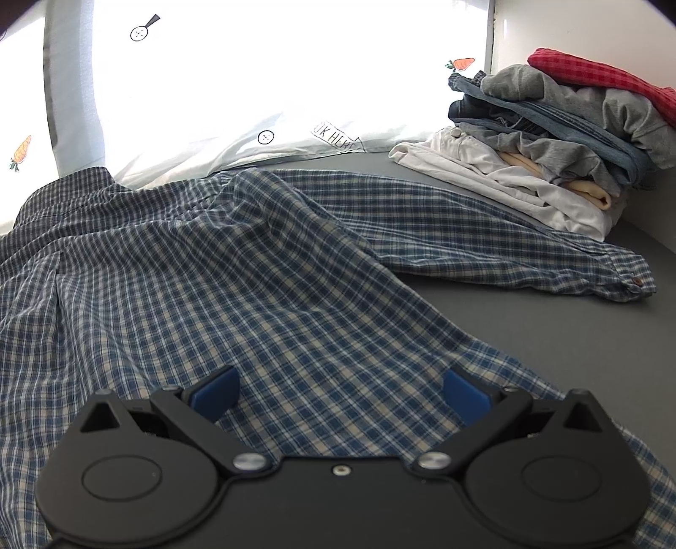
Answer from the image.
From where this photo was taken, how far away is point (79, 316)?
151 mm
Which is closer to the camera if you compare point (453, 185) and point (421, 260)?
point (421, 260)
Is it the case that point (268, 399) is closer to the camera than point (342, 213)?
yes
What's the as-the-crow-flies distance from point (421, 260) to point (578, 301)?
139 mm
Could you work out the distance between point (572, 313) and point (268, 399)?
216 mm
